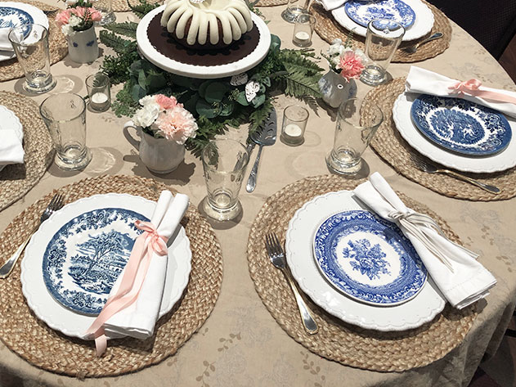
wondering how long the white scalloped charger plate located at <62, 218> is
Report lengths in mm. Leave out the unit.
290
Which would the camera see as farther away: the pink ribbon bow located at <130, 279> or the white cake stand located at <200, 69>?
white cake stand
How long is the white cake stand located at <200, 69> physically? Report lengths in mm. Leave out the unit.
262
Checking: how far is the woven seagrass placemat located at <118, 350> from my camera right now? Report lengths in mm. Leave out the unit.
1058
